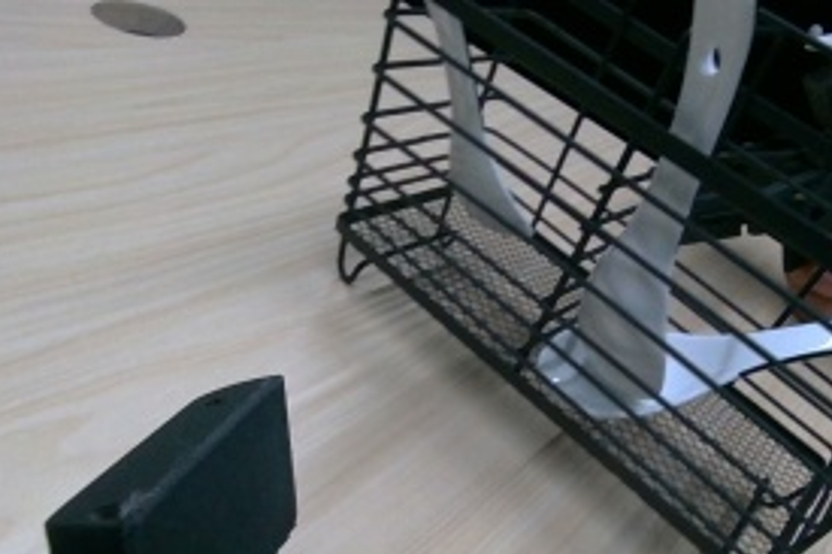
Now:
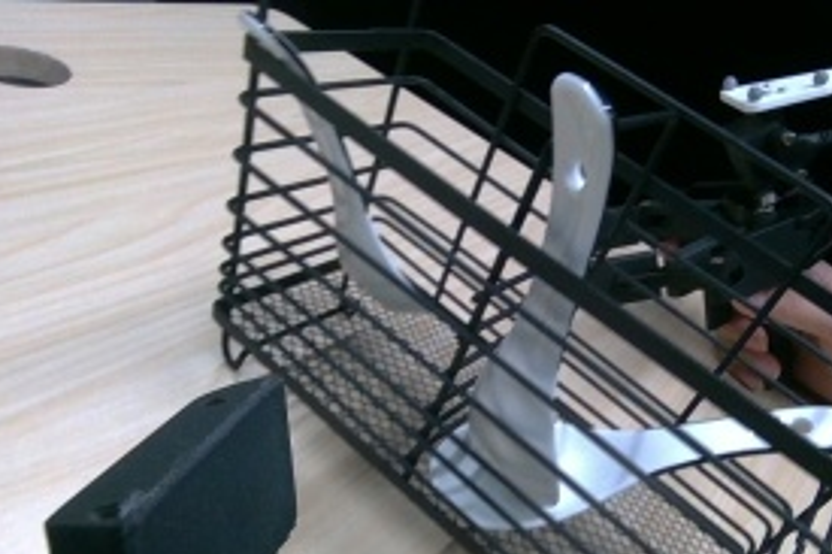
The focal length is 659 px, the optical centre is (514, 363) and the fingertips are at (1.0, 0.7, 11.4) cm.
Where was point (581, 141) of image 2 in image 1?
[723, 25]
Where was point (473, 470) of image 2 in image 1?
[587, 357]
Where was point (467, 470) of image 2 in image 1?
[581, 357]
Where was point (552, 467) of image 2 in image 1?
[669, 349]
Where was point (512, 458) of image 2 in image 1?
[628, 346]
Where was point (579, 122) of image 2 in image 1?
[725, 5]
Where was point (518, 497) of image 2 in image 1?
[629, 383]
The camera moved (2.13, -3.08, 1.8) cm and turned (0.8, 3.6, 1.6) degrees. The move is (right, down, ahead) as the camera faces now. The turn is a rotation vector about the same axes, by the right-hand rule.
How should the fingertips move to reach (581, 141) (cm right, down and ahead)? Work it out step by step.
In image 1: (723, 25)
Lens distortion: small
With the camera's turn undone = (723, 25) rotated by (-0.8, -3.6, -1.6) degrees = (668, 37)
Shift in y = 37 - 141 = -104 px
Pixels from centre = 37 - 363 = -326 px
Depth = (focal length · move down - pixels from centre · move ahead) / shift = (659 · (-3.08) - (-326) · 1.8) / (-104) = (-2029.72 - (-586.8)) / (-104) = -1442.92 / (-104) = 13.9 cm
Right of the camera = (x - centre x) · depth / focal length = (581 - 514) · 13.9 / 659 = 1.4 cm
Down from the camera = (y - centre y) · depth / focal length = (141 - 363) · 13.9 / 659 = -4.7 cm
Offset = (right, down, depth) - fingertips = (1.4, -4.7, 13.9) - (1.0, 0.7, 11.4) = (0.4, -5.4, 2.5) cm
If I closed now, would that point be between the fingertips? no
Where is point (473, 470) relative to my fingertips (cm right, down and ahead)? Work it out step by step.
In image 1: (587, 357)
Lens distortion: small
With the camera's turn undone = (587, 357) rotated by (-0.8, -3.6, -1.6) degrees = (545, 365)
Shift in y = 365 - 470 = -105 px
Pixels from centre = 365 - 363 = 2 px
Depth = (focal length · move down - pixels from centre · move ahead) / shift = (659 · (-3.08) - 2 · 1.8) / (-105) = (-2029.72 - 3.6) / (-105) = -2033.32 / (-105) = 19.4 cm
Right of the camera = (x - centre x) · depth / focal length = (473 - 514) · 19.4 / 659 = -1.2 cm
Down from the camera = (y - centre y) · depth / focal length = (470 - 363) · 19.4 / 659 = 3.1 cm
Offset = (right, down, depth) - fingertips = (-1.2, 3.1, 19.4) - (1.0, 0.7, 11.4) = (-2.2, 2.4, 8.0) cm
If I closed now, would that point be between the fingertips? no
